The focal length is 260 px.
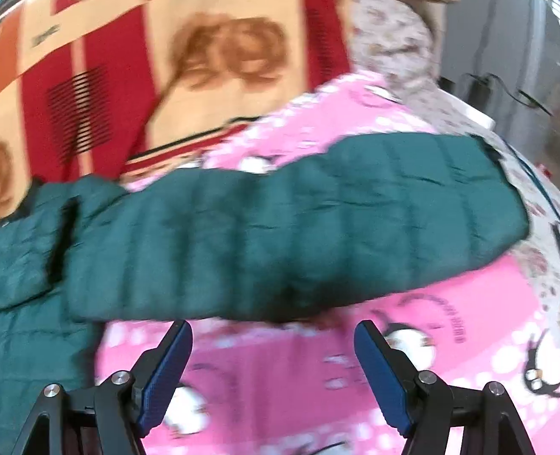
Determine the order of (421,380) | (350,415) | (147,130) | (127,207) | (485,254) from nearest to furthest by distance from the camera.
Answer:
(421,380) < (350,415) < (485,254) < (127,207) < (147,130)

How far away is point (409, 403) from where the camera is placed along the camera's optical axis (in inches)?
2.30

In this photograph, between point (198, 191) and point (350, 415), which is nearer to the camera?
point (350, 415)

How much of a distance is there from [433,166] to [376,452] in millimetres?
240

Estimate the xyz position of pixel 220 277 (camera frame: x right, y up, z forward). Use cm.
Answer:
(-5.1, -4.2, 21.5)

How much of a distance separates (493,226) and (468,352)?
110mm

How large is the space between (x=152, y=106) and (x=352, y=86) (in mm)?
283

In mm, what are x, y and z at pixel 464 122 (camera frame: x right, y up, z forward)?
(360, 217, 389)

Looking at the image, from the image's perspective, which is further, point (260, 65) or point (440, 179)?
point (260, 65)

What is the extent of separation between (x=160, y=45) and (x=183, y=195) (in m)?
0.27

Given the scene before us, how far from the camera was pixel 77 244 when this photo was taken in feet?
0.70

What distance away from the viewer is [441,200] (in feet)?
0.63

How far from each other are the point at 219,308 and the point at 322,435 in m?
0.13

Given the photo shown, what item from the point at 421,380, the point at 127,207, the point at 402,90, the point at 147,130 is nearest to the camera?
the point at 421,380

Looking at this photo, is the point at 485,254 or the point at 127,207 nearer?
the point at 485,254

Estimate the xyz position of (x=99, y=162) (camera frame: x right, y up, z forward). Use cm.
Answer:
(-26.9, 10.6, 31.8)

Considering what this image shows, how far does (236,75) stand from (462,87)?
2.104 feet

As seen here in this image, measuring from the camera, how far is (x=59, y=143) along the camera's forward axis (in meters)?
0.29

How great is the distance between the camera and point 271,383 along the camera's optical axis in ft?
0.57

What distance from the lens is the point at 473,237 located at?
17.6 centimetres

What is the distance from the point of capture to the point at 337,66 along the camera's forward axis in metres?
0.36

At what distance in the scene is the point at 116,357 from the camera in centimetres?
16.8

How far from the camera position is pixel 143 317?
0.589 ft
